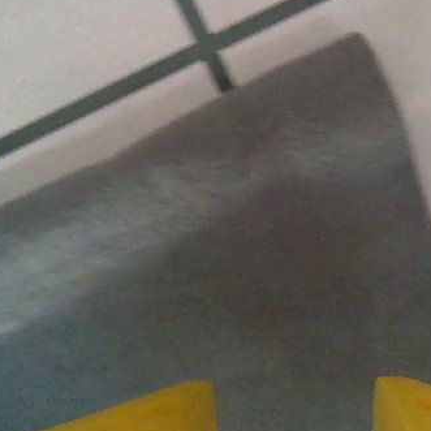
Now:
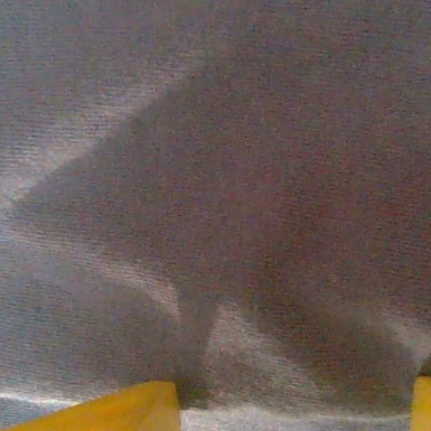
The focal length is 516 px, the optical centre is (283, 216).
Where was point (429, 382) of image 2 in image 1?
on the gripper
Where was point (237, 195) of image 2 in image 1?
out of view
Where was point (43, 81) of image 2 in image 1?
out of view
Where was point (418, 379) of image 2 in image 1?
on the gripper
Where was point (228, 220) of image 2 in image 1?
out of view
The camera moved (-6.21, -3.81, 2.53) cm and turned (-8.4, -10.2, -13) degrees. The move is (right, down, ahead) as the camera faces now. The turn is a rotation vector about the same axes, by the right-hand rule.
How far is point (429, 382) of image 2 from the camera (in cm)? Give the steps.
In image 1: it moves with the camera, so can't triangulate
Depth by eye ≈ 8.6 cm
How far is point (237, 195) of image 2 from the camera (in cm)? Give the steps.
In image 1: out of view, so can't triangulate
Depth by eye ≈ 9.7 cm
